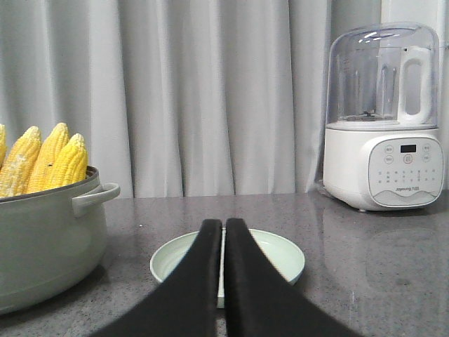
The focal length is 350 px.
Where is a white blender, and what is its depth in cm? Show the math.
Location: (384, 161)
Edges: (376, 25), (385, 209)
Span in pixels = √((385 - 376)² + (209 - 25)²) = 184 px
True span ≈ 35.6 cm
Depth = focal length · true span / span in pixels = 350 · 35.6 / 184 = 67.7 cm
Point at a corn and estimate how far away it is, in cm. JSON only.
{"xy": [17, 165], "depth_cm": 50.9}
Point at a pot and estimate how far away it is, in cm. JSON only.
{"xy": [52, 228], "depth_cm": 38.5}
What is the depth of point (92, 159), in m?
0.86
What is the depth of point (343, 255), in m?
0.52
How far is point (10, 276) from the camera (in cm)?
35.9
